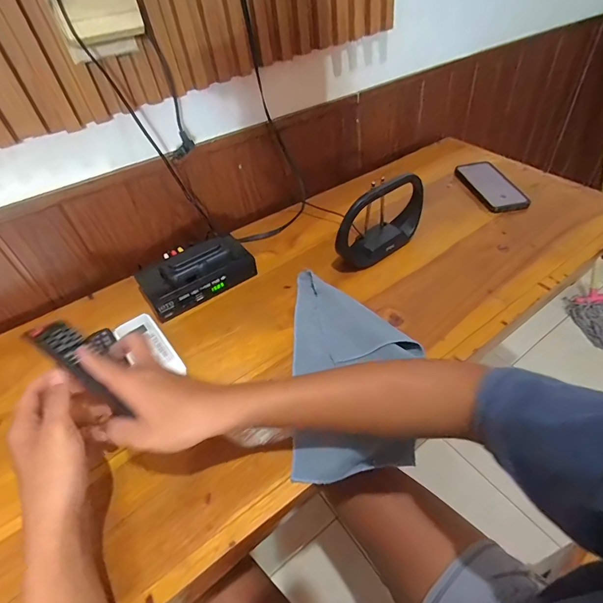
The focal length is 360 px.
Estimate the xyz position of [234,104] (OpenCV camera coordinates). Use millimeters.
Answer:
(-117, -343, 632)

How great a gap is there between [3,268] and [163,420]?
1.417ft

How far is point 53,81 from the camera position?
1.539ft

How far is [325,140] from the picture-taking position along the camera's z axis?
31.59 inches

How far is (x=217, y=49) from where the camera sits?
1.846 ft

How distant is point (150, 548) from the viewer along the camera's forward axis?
0.349 m

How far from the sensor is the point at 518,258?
58.0 centimetres

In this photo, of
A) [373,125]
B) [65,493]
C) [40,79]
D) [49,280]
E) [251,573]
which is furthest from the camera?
[373,125]

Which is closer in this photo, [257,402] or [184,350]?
[257,402]

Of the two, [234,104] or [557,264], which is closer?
[557,264]

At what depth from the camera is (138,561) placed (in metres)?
0.342

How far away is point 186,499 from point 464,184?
0.730m

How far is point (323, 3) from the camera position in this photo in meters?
0.620

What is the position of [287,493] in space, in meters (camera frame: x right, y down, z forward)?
(-0.015, 0.198, 0.375)

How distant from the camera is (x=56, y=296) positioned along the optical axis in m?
0.616

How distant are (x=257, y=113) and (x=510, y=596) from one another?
0.799m

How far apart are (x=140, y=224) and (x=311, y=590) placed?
92.4cm

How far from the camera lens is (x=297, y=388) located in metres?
0.340

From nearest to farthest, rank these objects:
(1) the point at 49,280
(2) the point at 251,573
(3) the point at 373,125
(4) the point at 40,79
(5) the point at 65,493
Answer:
(5) the point at 65,493 < (4) the point at 40,79 < (2) the point at 251,573 < (1) the point at 49,280 < (3) the point at 373,125

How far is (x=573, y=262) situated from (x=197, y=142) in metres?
0.636

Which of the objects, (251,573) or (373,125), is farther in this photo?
(373,125)

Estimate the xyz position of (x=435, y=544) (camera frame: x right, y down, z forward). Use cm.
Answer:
(18.3, 33.2, 49.5)

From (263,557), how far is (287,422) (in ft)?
2.565
